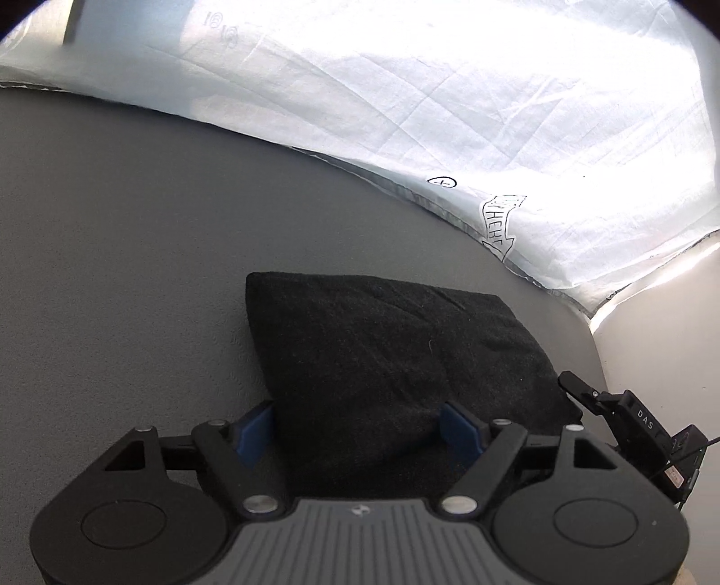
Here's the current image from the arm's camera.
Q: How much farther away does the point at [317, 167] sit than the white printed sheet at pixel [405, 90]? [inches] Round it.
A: about 2in
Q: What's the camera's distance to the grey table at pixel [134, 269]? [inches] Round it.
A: about 6in
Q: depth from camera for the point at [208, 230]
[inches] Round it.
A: about 7in
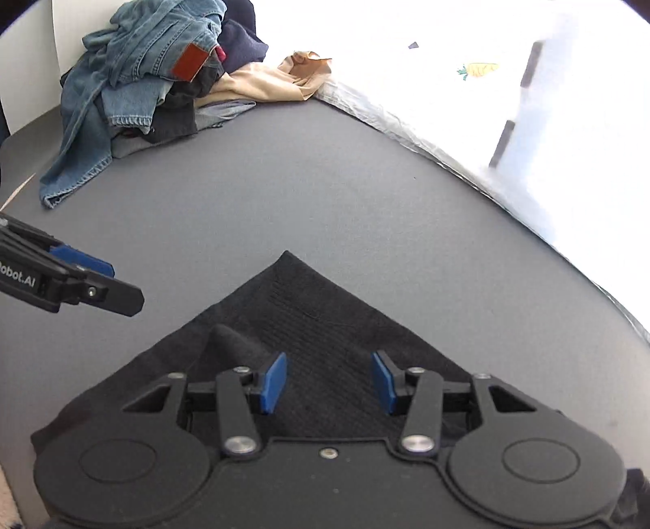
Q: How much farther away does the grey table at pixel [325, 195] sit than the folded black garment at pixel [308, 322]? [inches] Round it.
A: about 4in
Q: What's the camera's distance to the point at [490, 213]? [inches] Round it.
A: about 12in
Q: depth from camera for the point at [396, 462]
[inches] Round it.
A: about 2in
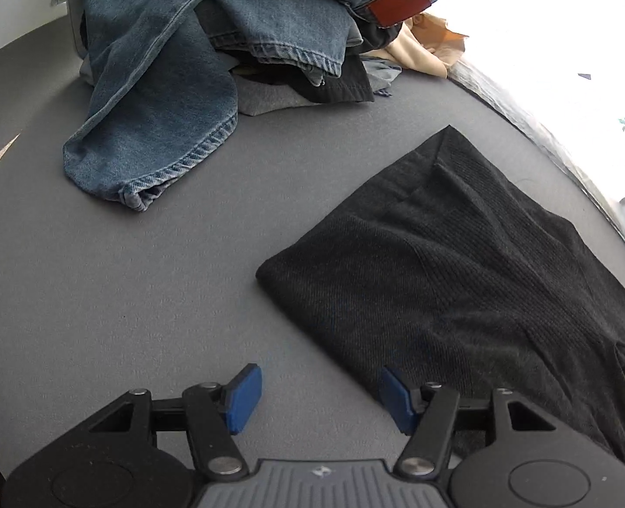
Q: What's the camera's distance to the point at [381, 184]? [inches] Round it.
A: about 11in
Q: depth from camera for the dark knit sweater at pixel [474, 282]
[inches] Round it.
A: about 9in
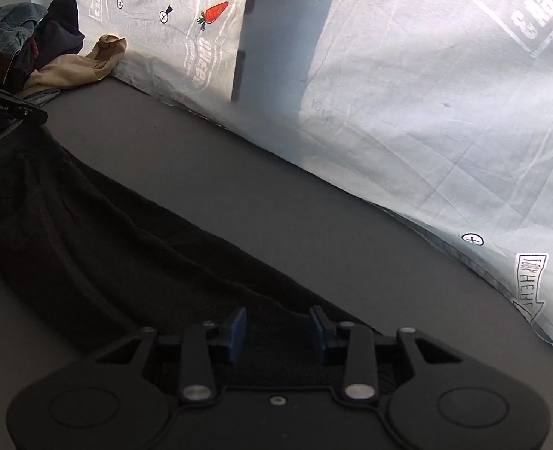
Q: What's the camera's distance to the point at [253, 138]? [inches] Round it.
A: about 15in
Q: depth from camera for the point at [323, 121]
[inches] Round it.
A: about 13in
